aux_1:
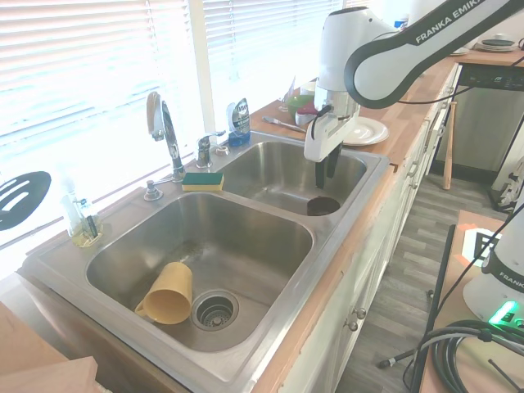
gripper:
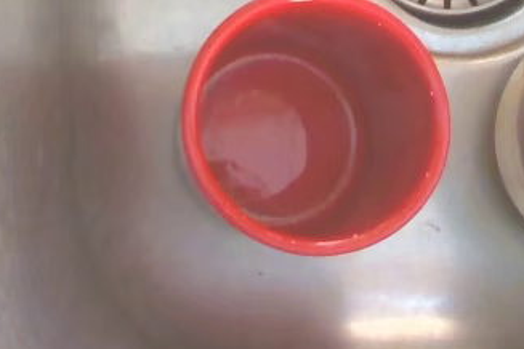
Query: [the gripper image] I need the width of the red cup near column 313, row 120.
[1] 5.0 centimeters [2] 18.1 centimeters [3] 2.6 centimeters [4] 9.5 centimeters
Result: [4] 9.5 centimeters
